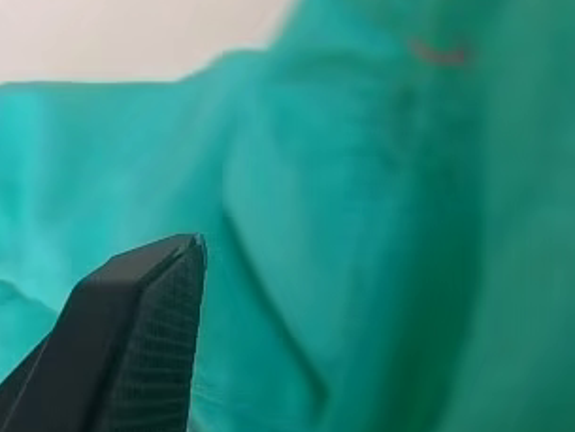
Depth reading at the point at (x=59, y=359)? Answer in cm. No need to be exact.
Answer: 7
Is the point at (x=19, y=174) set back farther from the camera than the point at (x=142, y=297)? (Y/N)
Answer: Y
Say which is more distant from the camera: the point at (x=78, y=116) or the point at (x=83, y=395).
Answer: point at (x=78, y=116)
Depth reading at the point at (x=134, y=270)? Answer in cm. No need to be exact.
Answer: 9
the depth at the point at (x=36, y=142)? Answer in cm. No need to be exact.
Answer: 21
